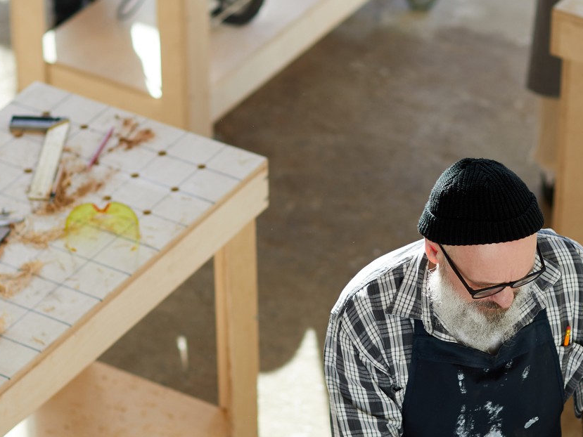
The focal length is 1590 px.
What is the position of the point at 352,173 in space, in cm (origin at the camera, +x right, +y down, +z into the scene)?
(20, -14, 516)

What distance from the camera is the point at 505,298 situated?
101 inches

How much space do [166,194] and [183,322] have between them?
1172mm

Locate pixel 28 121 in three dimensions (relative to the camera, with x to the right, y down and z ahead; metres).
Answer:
(-0.61, -0.22, 3.71)

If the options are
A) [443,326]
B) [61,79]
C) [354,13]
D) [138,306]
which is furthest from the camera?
[354,13]

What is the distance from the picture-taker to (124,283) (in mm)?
3269

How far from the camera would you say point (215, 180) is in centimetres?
355

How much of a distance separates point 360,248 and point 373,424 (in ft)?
7.17

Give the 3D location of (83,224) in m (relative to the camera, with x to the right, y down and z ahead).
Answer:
(-0.44, 0.01, 3.41)

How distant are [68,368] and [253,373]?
30.7 inches

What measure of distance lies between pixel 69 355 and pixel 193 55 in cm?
176

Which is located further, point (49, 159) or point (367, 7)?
point (367, 7)

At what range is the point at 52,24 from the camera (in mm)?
5735

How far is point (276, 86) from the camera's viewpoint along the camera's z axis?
5.60 m

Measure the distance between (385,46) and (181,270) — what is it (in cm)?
253

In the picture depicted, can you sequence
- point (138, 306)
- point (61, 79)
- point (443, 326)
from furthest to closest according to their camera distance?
point (61, 79)
point (138, 306)
point (443, 326)

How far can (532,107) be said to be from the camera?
17.8 feet

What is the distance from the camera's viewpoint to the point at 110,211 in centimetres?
344

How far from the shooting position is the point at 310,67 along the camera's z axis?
224 inches

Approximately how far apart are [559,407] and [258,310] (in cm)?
190

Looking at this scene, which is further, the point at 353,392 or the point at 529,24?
the point at 529,24

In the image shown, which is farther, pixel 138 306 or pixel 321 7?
pixel 321 7

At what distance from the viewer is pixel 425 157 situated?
17.1 feet
